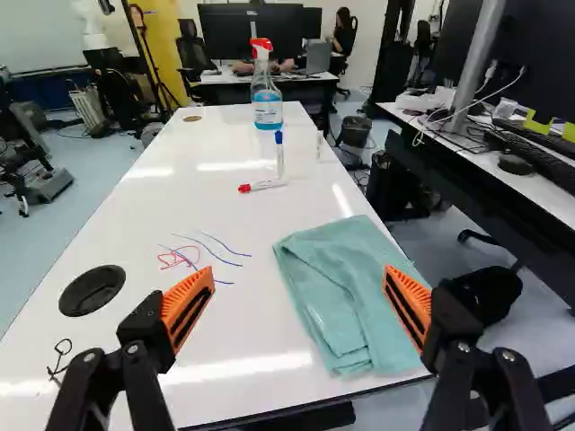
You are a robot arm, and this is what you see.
point-to-point distance the spot at pixel (92,103)–the green towel at (347,292): 419.3 cm
the table at (243,331) distance from viewpoint: 28.2 cm
closer one (the spray bottle at (267,104), the green towel at (347,292)): the green towel
true distance the table at (243,331) to the spot at pixel (122,334): 20.0 cm
the spot at pixel (502,283) range from camera: 95.7 cm
the spot at pixel (464,356) camera range: 9.8 cm
farther target (the spot at pixel (263,262), the spot at pixel (92,103)): the spot at pixel (92,103)
